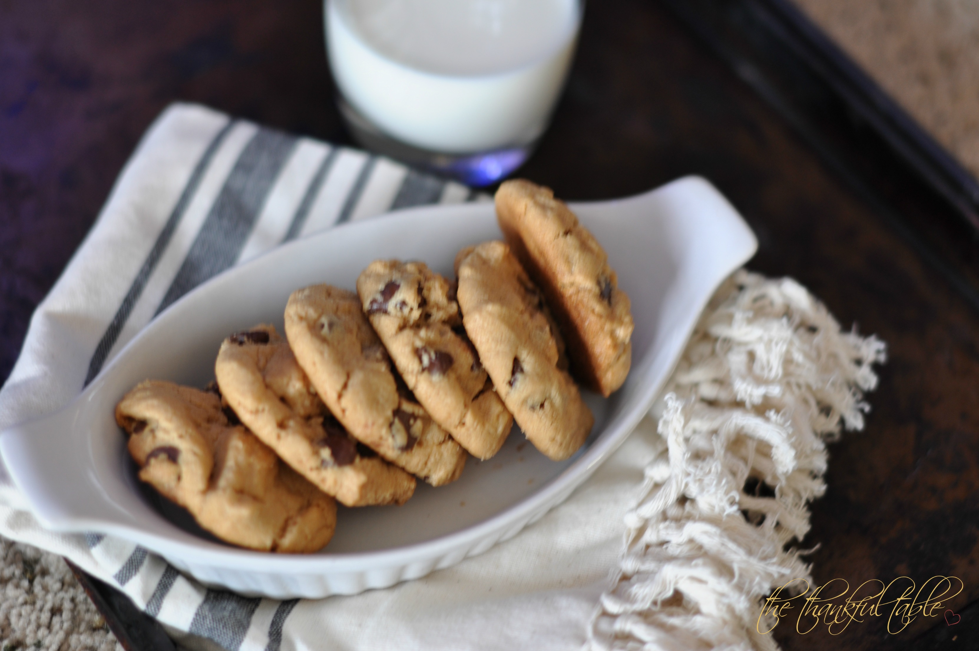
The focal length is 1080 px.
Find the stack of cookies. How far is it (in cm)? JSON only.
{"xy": [390, 380], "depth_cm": 29.0}
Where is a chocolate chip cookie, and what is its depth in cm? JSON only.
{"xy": [221, 471], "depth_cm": 27.9}
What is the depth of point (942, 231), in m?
0.42
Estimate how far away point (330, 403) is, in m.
0.28
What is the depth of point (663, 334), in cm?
33.9
